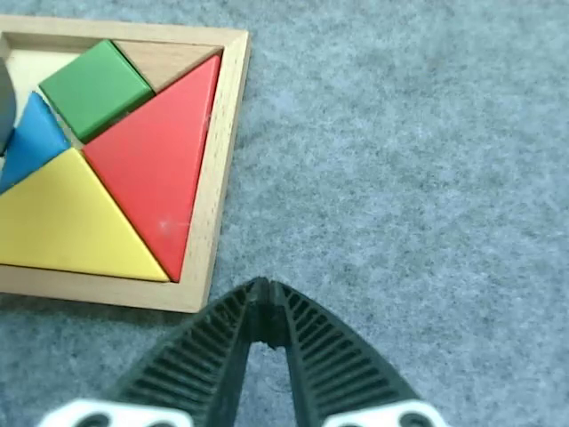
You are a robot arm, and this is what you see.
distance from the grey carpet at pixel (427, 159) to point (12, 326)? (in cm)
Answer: I'd say 17.0 centimetres.
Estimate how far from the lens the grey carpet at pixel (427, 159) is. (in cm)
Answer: Roughly 16.1 centimetres from the viewpoint.
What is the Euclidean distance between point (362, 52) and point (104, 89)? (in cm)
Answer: 11.0 centimetres
